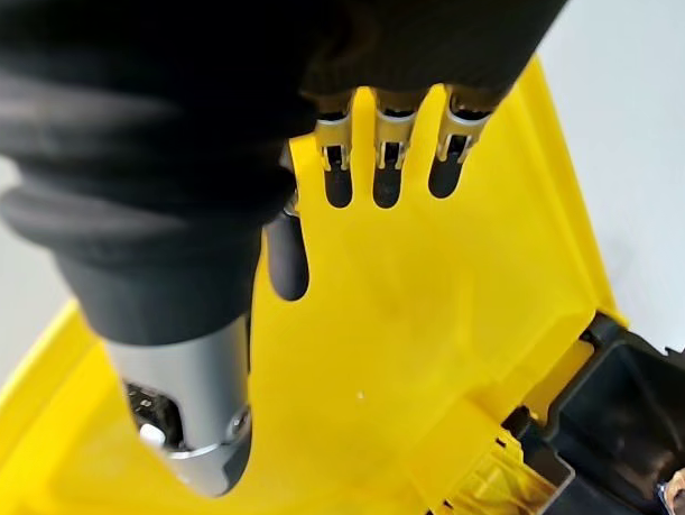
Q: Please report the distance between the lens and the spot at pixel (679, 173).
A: ~0.370 m.
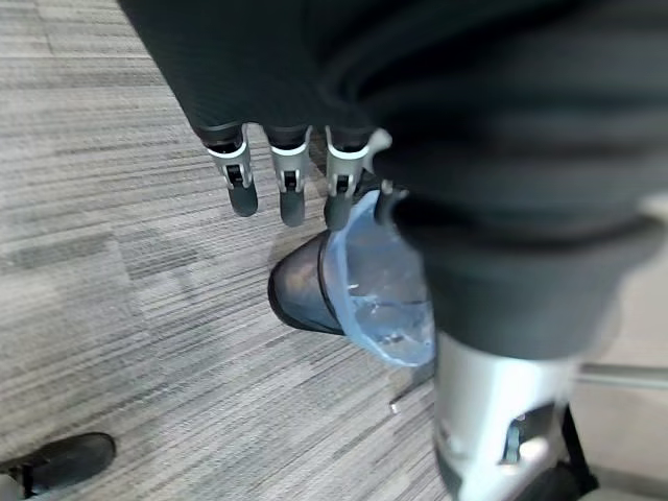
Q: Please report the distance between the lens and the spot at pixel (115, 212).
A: ~0.506 m.
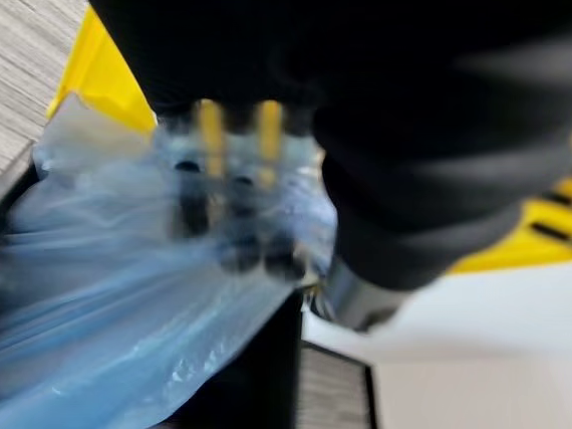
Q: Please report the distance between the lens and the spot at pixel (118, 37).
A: ~0.078 m.
